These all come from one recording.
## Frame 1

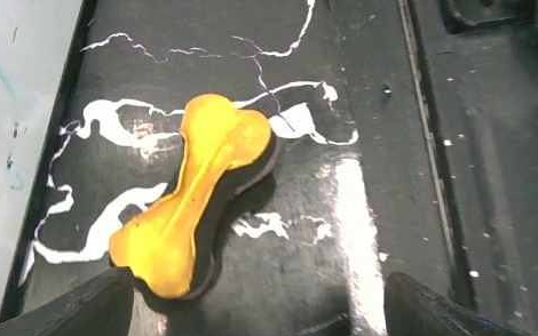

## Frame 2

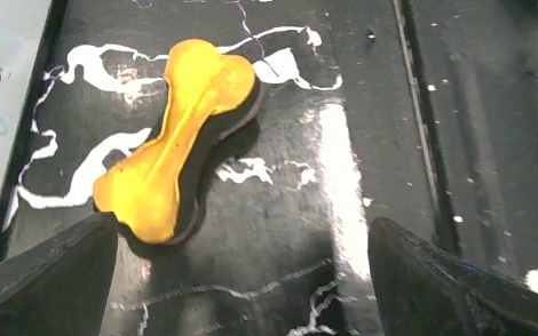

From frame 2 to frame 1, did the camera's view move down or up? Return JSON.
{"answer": "up"}
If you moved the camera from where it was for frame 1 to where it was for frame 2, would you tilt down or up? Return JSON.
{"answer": "down"}
